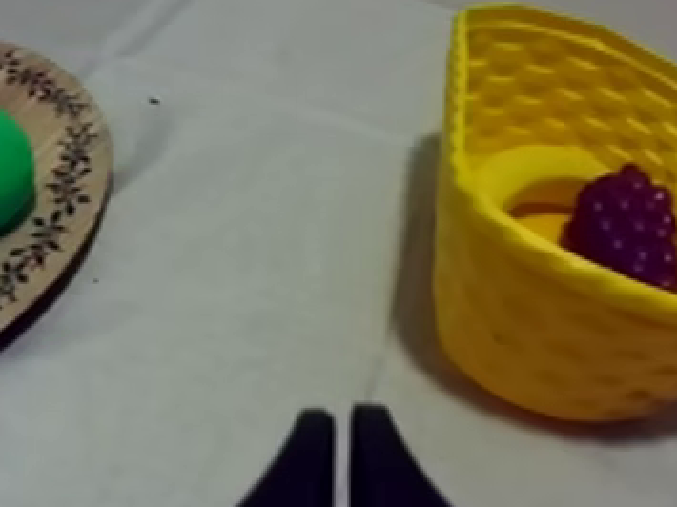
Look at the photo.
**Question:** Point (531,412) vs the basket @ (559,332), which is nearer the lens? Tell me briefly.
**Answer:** The basket @ (559,332) is nearer.

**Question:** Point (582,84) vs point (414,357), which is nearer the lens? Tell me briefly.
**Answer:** Point (414,357) is nearer.

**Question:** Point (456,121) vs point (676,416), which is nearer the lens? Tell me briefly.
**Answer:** Point (456,121) is nearer.

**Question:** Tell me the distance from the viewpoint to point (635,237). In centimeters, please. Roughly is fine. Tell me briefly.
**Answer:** It's roughly 37 cm from the lens.

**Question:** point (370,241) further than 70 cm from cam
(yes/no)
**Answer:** No

